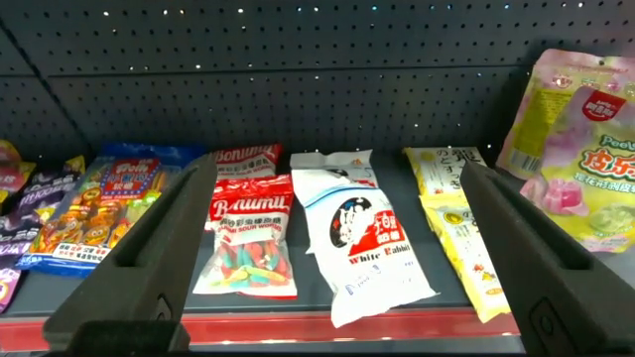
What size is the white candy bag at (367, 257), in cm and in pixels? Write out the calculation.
Real size ≈ 18.3 cm
Endpoints: (341, 175), (385, 311)
Size in pixels = √((385 − 341)² + (311 − 175)²) = 143 px
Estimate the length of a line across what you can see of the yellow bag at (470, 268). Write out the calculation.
Real size ≈ 17.5 cm
Endpoints: (443, 201), (491, 317)
Size in pixels = √((491 − 443)² + (317 − 201)²) = 126 px
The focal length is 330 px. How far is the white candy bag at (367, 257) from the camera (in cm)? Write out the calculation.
Distance from the camera = focal length × real size / size in pixels = 330 × 18.3 / 143 = 42.2 cm
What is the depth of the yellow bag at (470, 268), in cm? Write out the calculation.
Distance from the camera = focal length × real size / size in pixels = 330 × 17.5 / 126 = 45.8 cm
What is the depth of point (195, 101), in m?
0.514
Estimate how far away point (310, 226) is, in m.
0.429
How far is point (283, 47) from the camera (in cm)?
46.1
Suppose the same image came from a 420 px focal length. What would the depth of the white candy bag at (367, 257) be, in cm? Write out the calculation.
Distance from the camera = focal length × real size / size in pixels = 420 × 18.3 / 143 = 53.7 cm
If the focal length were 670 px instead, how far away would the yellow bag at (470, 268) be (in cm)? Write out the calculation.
Distance from the camera = focal length × real size / size in pixels = 670 × 17.5 / 126 = 93.1 cm
